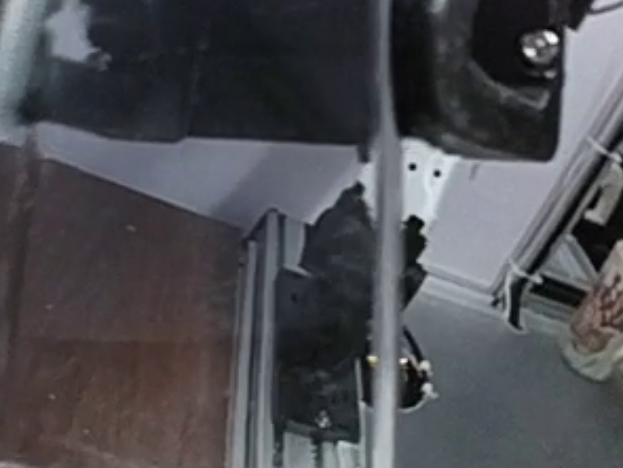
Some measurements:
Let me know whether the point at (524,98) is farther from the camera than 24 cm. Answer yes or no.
no

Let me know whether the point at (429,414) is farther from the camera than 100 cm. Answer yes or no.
no

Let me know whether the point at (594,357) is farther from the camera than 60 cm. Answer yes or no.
yes

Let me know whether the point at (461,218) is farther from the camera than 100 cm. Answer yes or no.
no

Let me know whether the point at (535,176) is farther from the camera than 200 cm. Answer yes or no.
no

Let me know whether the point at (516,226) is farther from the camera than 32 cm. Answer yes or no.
yes

